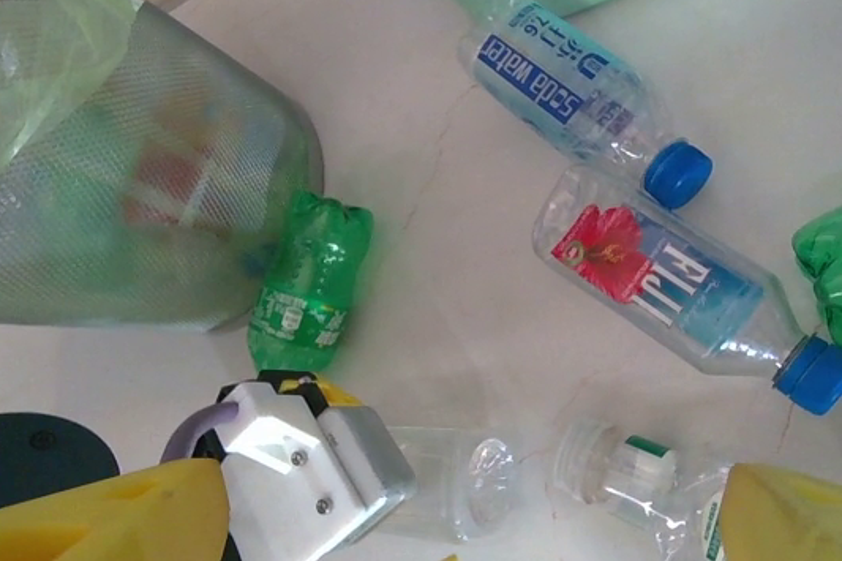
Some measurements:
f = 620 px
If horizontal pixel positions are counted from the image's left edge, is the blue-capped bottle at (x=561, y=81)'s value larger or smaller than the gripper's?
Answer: larger
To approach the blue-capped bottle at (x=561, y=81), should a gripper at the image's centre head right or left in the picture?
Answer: right
